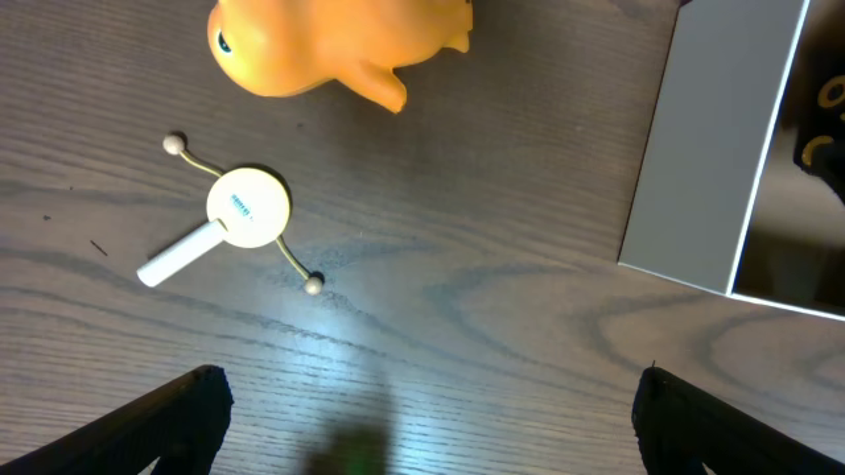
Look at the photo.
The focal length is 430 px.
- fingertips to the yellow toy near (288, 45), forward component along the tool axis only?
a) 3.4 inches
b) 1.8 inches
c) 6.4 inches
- c
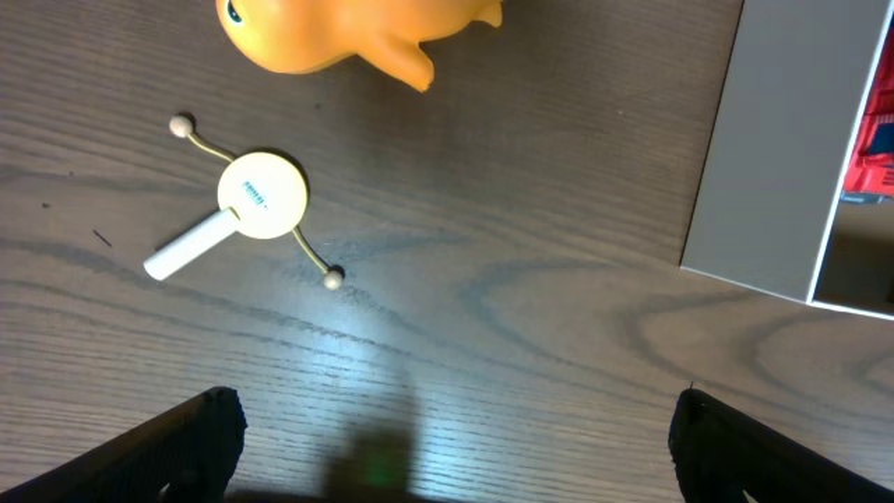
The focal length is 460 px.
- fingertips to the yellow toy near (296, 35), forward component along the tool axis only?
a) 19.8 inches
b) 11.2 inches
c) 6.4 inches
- c
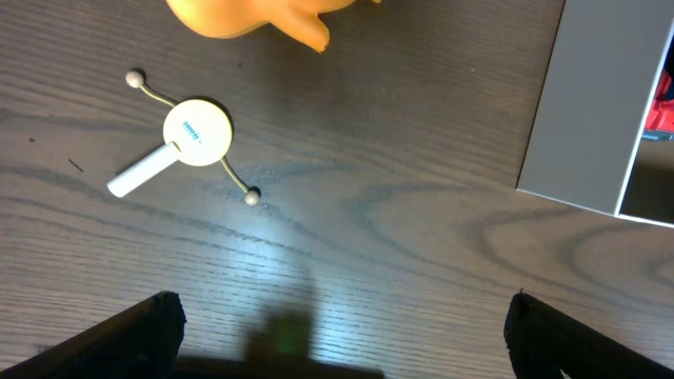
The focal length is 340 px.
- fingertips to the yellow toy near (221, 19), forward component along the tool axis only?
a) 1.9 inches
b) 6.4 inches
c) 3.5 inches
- b
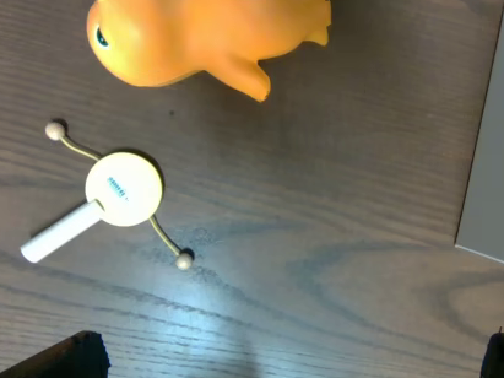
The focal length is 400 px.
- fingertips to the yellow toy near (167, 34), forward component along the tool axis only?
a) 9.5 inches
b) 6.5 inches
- b
